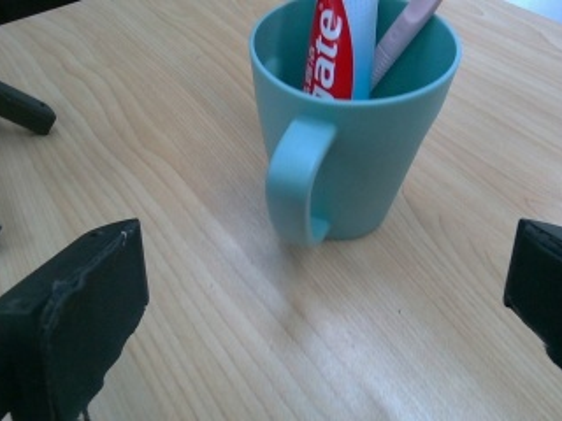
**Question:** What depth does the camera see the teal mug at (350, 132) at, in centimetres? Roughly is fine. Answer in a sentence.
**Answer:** The camera depth at the teal mug at (350, 132) is 14 cm.

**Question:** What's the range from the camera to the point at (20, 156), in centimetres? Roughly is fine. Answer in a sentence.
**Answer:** The point at (20, 156) sits 27 cm from the camera.

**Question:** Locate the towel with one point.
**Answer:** I don't see any towel in this image.

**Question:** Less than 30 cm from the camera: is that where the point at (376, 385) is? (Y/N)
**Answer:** Y

